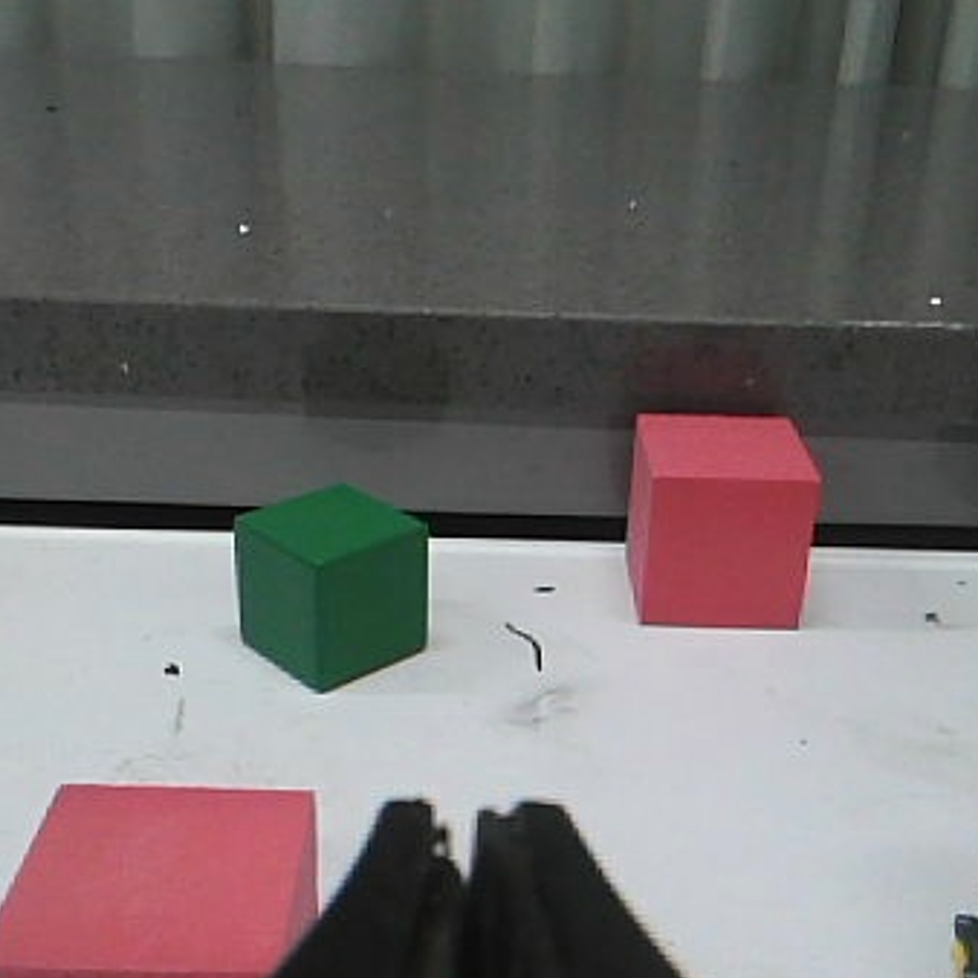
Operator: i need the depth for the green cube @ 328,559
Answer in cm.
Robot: approx. 45.7 cm
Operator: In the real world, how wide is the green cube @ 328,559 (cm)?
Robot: approx. 6.4 cm
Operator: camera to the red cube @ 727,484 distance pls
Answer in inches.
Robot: approx. 19.5 in
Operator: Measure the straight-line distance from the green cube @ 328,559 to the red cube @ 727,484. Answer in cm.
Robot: approx. 14.3 cm
